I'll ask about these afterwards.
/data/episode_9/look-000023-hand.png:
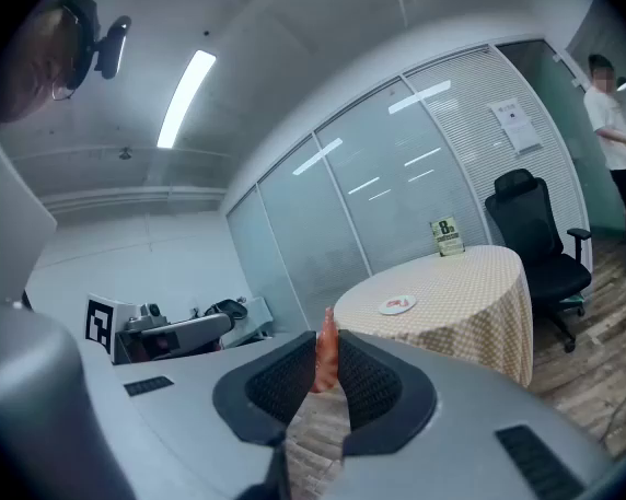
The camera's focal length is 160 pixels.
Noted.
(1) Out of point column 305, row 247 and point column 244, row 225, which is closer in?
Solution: point column 305, row 247
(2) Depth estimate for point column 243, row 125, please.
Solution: 219 cm
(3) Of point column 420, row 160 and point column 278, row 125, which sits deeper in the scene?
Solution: point column 278, row 125
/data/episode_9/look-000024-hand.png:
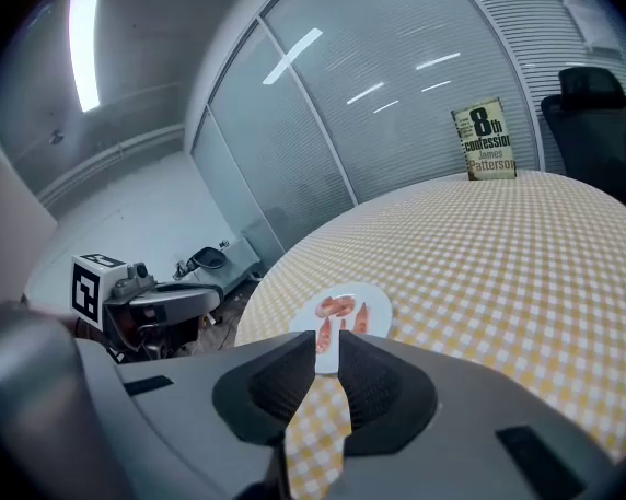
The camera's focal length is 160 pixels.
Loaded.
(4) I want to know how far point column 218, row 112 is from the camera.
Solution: 130 cm
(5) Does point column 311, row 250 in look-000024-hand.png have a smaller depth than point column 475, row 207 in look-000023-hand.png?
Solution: yes
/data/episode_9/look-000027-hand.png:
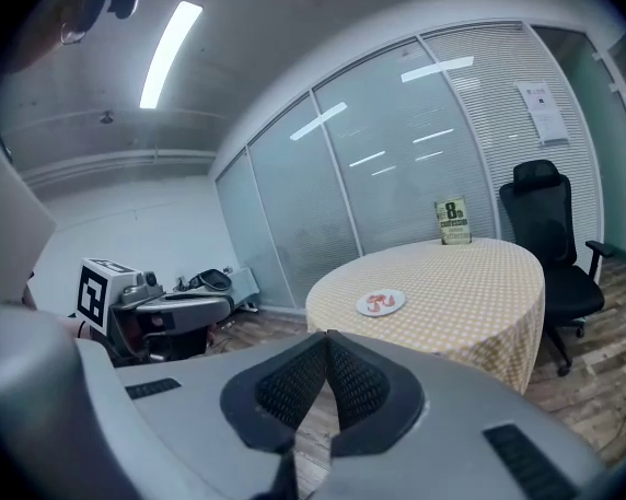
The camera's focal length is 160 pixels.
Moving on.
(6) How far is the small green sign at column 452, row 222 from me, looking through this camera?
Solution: 71 cm
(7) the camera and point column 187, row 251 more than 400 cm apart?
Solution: no
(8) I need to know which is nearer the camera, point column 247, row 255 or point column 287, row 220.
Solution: point column 287, row 220
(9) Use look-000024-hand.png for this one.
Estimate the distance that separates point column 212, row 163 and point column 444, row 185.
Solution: 241 cm
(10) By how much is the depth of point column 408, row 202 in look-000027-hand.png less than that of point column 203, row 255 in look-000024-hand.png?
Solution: 86 cm
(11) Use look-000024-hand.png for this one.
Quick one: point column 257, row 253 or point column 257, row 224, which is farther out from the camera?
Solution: point column 257, row 253
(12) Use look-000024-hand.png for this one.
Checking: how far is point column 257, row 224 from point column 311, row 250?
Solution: 158 cm
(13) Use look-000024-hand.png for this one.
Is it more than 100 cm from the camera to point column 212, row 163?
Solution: yes
